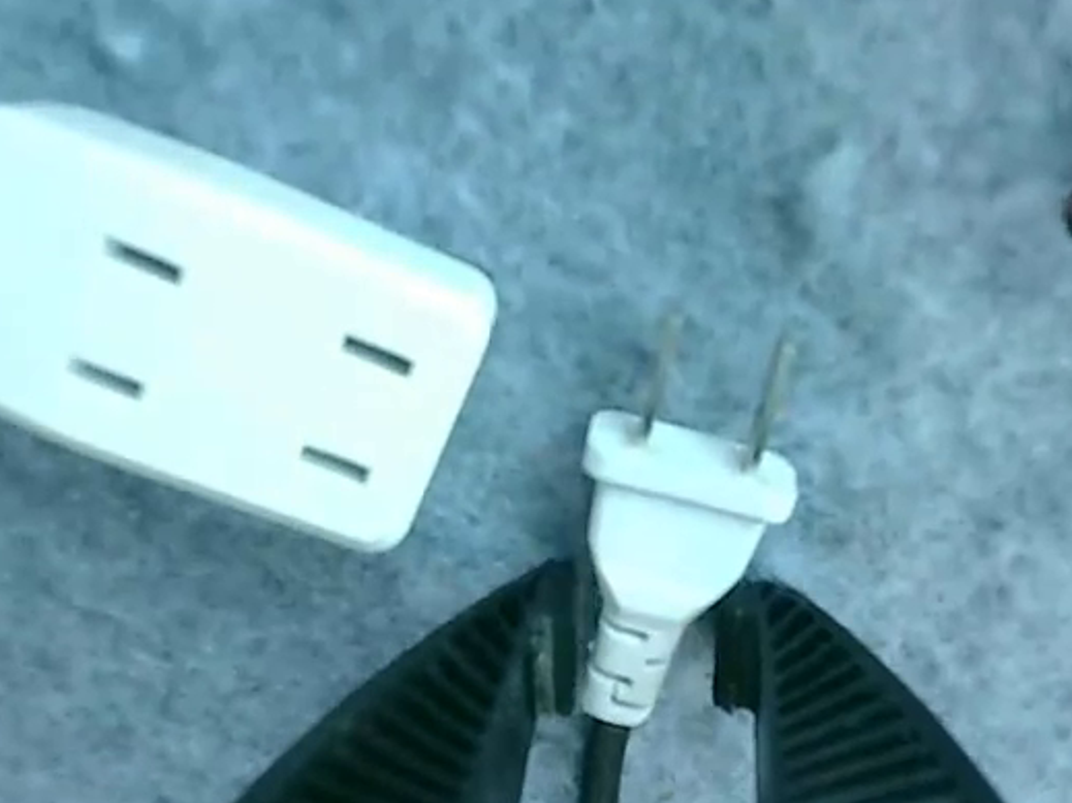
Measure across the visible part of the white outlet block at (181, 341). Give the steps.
Real size ≈ 3.2 cm
Endpoints: (132, 469), (249, 169)
Apparent size = √((249 − 132)² + (469 − 169)²) = 322 px
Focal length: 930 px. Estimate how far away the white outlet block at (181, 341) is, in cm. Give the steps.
Distance from the camera = focal length × real size / apparent size = 930 × 3.2 / 322 = 9.2 cm
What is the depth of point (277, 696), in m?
0.121
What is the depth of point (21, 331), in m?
0.087
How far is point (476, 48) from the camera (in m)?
0.095
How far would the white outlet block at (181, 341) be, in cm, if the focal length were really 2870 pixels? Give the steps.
Distance from the camera = focal length × real size / apparent size = 2870 × 3.2 / 322 = 28.5 cm
